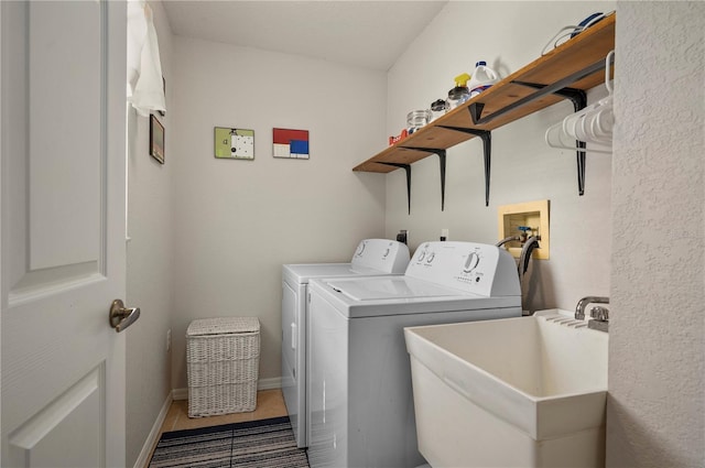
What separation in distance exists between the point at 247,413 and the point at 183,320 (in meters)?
0.79

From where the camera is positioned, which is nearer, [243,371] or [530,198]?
[530,198]

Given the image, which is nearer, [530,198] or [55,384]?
[55,384]

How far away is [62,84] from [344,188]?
224cm

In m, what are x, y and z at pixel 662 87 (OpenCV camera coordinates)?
(0.49, -0.23, 0.54)

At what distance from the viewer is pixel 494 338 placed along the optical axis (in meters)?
1.16

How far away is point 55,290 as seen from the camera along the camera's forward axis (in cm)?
63

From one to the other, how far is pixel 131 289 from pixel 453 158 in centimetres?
181

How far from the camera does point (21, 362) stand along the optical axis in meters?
0.52

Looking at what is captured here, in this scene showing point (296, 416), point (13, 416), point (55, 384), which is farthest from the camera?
point (296, 416)

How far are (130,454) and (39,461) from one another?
1258 mm

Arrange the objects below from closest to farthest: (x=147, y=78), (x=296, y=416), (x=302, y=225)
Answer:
(x=147, y=78) → (x=296, y=416) → (x=302, y=225)

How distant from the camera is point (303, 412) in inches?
73.4

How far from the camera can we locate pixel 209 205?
2520 millimetres

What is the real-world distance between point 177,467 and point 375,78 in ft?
9.72

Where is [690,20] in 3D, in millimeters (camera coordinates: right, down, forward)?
(498, -315, 504)

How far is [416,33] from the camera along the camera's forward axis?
7.80ft

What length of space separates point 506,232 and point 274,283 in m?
1.74

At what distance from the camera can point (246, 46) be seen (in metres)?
2.58

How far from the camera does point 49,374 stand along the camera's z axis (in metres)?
0.59

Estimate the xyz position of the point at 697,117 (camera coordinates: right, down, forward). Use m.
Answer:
(0.50, -0.17, 0.49)

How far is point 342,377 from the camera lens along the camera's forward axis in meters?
1.14

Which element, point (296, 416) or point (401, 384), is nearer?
point (401, 384)
